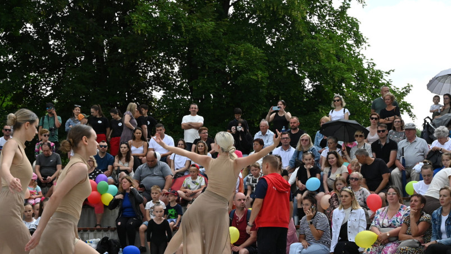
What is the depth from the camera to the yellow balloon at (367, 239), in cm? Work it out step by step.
Edges: (354, 238), (377, 238)
True span across the line of sight ≈ 35.3 cm
Apparent span = 377 - 354 = 23 px
Focal length ≈ 670 px
Depth = focal length · true span / apparent span = 670 · 35.3 / 23 = 1028.3 cm
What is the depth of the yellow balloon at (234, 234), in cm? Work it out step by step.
Edges: (232, 226), (233, 243)
True span across the line of sight ≈ 31.4 cm
Apparent span = √((233 - 232)² + (243 - 226)²) = 17 px
Depth = focal length · true span / apparent span = 670 · 31.4 / 17 = 1237.5 cm
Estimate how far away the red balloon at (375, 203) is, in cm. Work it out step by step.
Edges: (374, 193), (374, 212)
True span across the line of sight ≈ 33.1 cm
Apparent span = 212 - 193 = 19 px
Depth = focal length · true span / apparent span = 670 · 33.1 / 19 = 1167.2 cm
